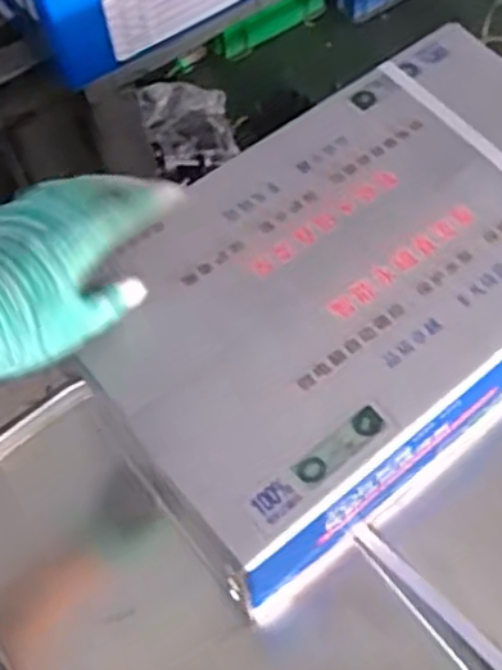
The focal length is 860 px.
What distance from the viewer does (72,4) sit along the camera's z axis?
2.378ft

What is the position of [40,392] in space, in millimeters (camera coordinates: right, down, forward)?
(-168, 46, 724)

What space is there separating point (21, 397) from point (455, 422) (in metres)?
0.352

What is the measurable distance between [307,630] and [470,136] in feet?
1.272

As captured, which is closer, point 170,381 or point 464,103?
point 170,381

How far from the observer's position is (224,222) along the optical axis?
589 mm

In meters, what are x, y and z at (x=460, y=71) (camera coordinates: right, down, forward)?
(0.159, -0.200, 0.640)

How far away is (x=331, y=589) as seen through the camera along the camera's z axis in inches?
25.94

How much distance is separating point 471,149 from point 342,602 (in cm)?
35.1

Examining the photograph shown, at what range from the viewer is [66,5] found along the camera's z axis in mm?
723

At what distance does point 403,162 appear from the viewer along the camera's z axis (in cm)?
60.3

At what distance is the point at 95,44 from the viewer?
767 millimetres

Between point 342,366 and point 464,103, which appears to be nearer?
point 342,366

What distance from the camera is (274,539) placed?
0.493 meters

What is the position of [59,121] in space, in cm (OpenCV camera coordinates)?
(-19.3, -22.1, 92.0)

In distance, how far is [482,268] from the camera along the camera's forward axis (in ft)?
1.840

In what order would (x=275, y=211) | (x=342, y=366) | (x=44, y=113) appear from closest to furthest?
(x=342, y=366)
(x=275, y=211)
(x=44, y=113)

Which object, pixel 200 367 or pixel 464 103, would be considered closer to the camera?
pixel 200 367

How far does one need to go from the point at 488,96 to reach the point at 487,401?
225mm

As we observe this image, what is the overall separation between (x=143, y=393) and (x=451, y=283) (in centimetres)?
21.0

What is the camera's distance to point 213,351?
545 millimetres

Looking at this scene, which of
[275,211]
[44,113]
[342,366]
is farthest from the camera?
[44,113]

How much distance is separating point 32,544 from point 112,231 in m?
0.317
